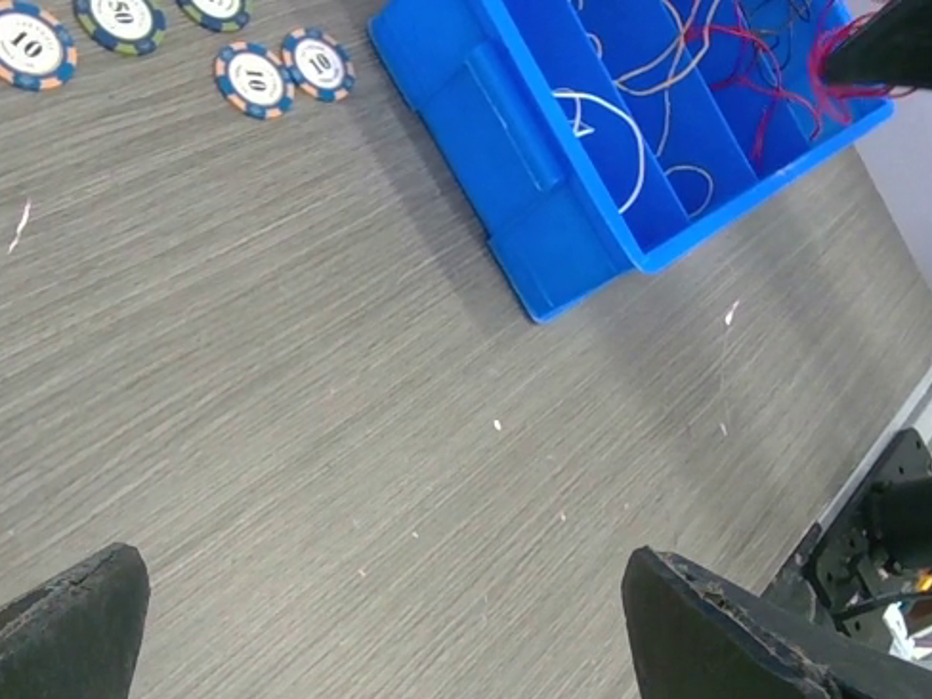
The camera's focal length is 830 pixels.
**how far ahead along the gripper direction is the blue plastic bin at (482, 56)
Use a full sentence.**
For the fingertips to be even with the blue plastic bin at (482, 56), the arm must advance 32.0 centimeters.

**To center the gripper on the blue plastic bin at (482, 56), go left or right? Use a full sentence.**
In the photo, the blue plastic bin at (482, 56) is found to the right of the gripper.

